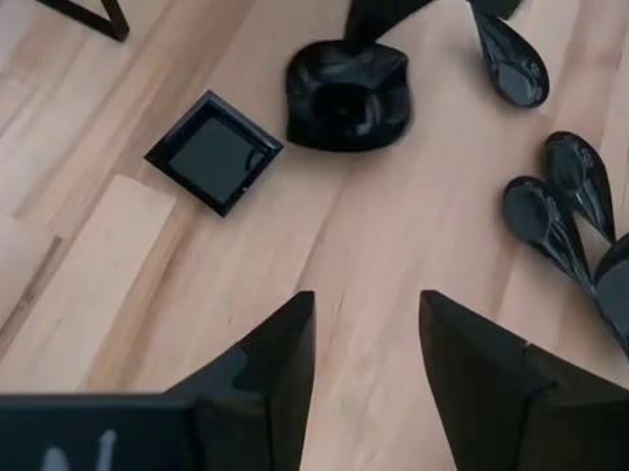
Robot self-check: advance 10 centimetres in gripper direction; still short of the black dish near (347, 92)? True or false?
True
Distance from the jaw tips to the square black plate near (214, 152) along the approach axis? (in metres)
About 0.184 metres.
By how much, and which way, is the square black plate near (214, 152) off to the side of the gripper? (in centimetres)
8.8 centimetres to the left, more or less.
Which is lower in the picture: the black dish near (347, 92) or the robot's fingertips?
In the picture, the robot's fingertips appear lower than the black dish near (347, 92).
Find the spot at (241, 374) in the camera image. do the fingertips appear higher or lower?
The fingertips are higher in the camera image.
